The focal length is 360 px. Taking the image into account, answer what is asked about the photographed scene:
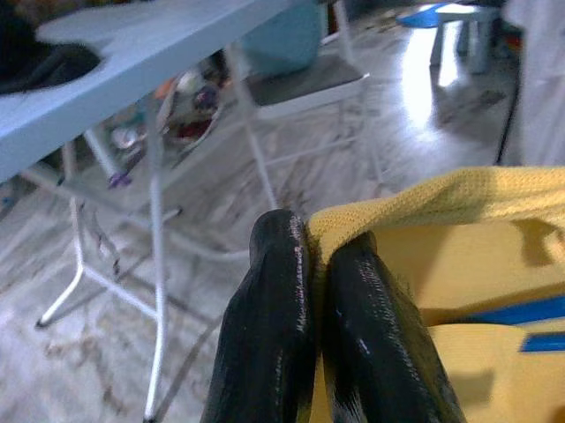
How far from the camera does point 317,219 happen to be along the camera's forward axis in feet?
0.271

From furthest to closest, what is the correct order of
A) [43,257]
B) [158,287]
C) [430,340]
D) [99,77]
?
[43,257], [158,287], [99,77], [430,340]

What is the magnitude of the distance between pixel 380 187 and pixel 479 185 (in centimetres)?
122.2

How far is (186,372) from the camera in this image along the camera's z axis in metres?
0.885

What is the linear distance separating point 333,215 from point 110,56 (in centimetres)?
53.7

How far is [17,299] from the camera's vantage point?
3.780 ft

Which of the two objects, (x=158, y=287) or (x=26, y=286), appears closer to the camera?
(x=158, y=287)

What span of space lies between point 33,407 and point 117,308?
0.290m

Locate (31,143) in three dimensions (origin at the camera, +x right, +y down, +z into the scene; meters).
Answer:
(-0.265, -0.071, 0.373)

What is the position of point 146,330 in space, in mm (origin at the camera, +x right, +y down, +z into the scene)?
(-383, 331, 995)

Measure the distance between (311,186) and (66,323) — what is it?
902 millimetres

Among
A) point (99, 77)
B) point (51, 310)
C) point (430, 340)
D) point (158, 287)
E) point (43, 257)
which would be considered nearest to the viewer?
point (430, 340)

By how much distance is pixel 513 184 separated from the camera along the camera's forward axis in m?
0.081

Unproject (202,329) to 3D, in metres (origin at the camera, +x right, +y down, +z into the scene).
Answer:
(-0.222, 0.320, 0.969)

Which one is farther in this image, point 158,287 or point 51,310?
point 51,310

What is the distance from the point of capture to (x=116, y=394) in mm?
875

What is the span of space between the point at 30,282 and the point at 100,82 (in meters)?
1.081

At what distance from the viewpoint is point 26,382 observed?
0.931 metres

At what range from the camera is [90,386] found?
89.8cm

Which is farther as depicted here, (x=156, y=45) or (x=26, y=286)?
(x=26, y=286)

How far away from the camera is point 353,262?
0.069 meters

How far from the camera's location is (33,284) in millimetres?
1193

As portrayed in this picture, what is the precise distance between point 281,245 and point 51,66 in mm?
509
